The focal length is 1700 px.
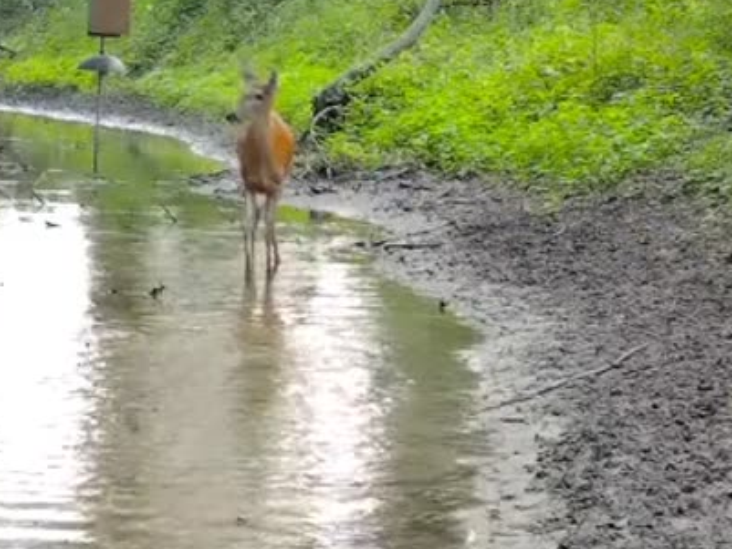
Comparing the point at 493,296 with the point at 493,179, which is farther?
the point at 493,179

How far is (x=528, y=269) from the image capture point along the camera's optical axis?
11.9 metres

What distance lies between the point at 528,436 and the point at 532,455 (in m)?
0.32

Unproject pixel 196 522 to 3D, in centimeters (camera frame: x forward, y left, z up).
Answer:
(666, 67, -98)

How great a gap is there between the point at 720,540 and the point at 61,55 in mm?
32131

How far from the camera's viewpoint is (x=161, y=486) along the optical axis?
7.12 meters

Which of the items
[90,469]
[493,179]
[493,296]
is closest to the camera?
[90,469]

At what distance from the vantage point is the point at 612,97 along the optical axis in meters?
15.1

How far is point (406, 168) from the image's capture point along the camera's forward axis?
16.8 meters

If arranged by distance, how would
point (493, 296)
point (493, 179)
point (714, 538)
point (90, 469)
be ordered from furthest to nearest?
point (493, 179)
point (493, 296)
point (90, 469)
point (714, 538)

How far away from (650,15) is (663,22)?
0.46 meters

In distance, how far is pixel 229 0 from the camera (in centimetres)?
3194

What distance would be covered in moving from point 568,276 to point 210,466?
14.7 feet

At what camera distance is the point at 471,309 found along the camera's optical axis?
11.0m

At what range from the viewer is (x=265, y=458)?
759 cm

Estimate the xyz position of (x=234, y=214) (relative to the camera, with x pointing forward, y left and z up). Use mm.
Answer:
(15707, 1215, 551)

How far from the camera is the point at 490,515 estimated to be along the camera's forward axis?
681 centimetres

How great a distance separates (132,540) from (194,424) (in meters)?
1.75

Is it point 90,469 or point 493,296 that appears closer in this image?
point 90,469

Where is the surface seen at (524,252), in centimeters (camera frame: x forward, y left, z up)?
(1243, -116, 16)

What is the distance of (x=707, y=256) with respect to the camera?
33.8 feet

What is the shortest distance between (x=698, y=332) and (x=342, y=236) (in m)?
5.73
